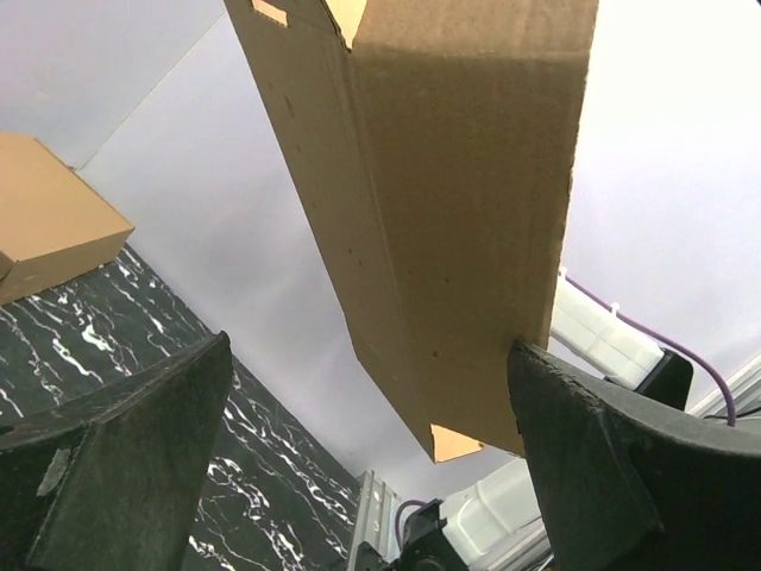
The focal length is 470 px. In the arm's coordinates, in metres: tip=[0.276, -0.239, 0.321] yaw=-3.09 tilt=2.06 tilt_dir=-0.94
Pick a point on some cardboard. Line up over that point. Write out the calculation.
Cardboard: at (464, 179)
Where the gripper would land: (366, 348)
Error right in the picture ≈ -0.019 m (measured parallel to the ground, though from here the point appears right of the landing spot)
Error up in the picture ≈ -0.035 m (measured parallel to the ground, though from here the point appears above the landing spot)
Picture right, in the arm's axes = (cos(yaw), sin(yaw)) = (cos(-3.09), sin(-3.09)) = (-0.999, -0.052)
Picture up, in the arm's axes = (-sin(yaw), cos(yaw)) = (0.052, -0.999)
Move = error right * picture right + error up * picture up = -0.019 * (-0.999, -0.052) + (-0.035) * (0.052, -0.999) = (0.017, 0.036) m
Goal = tip + move = (0.276, -0.239) + (0.017, 0.036) = (0.293, -0.203) m
Length of the move = sqrt(0.017^2 + 0.036^2) = 0.040 m
Already lined up (within 0.02 m)? 0.040 >= 0.02, so no
